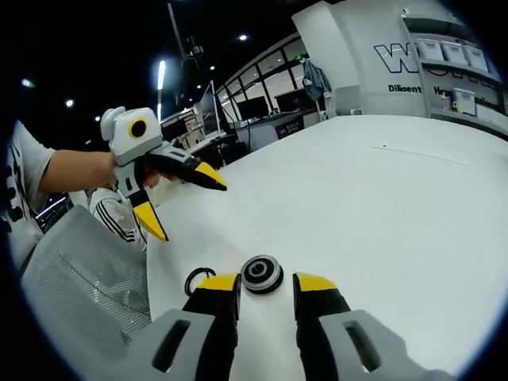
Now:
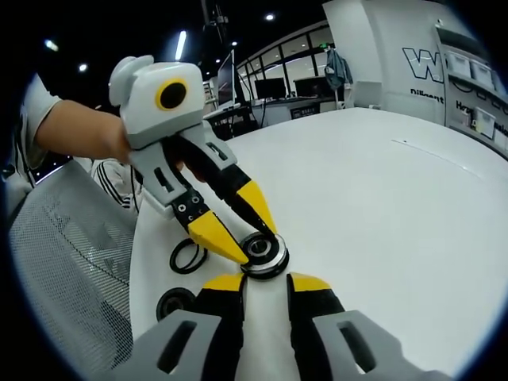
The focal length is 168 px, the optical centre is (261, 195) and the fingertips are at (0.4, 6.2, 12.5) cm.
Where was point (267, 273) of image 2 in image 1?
[266, 289]
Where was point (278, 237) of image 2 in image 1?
[271, 259]
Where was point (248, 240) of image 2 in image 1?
[248, 264]
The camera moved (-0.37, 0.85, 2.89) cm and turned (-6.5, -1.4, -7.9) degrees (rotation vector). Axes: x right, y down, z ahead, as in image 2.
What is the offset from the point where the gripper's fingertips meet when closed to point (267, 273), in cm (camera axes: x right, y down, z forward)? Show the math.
Match in image 1: (266, 289)
Lens distortion: too large to triangulate
Estimated depth ≈ 11.8 cm
Right of the camera ≈ 0.4 cm
Down from the camera ≈ 6.0 cm
From the fingertips = (right, down, depth) - fingertips = (0.4, 6.0, 11.8) - (0.4, 6.2, 12.5) = (0.0, -0.2, -0.7) cm
If I closed now, would that point be between the fingertips? yes
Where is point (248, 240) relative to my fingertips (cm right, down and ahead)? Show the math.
Match in image 1: (248, 264)
Lens distortion: small
With the camera's turn undone = (248, 264) rotated by (6.5, 1.4, 7.9) degrees = (245, 241)
Shift in x = 245 - 248 = -3 px, too small to triangulate
Estimated depth ≈ 13.8 cm
Right of the camera ≈ -1.1 cm
Down from the camera ≈ 3.9 cm
From the fingertips = (right, down, depth) - fingertips = (-1.1, 3.9, 13.8) - (0.4, 6.2, 12.5) = (-1.5, -2.3, 1.3) cm
If I closed now, would that point be between the fingertips? no
